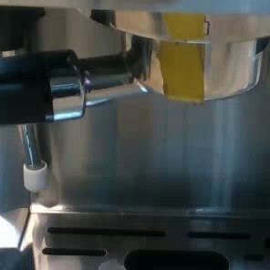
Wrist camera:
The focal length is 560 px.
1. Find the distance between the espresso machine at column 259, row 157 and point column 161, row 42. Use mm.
Approx. 139 mm.
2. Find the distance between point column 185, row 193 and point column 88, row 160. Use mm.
Approx. 61 mm.
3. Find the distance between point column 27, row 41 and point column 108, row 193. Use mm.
Approx. 104 mm.
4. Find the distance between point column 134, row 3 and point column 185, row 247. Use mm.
Approx. 190 mm.
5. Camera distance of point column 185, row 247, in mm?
Approx. 309 mm.
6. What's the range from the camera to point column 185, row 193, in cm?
Approx. 32.8 cm.
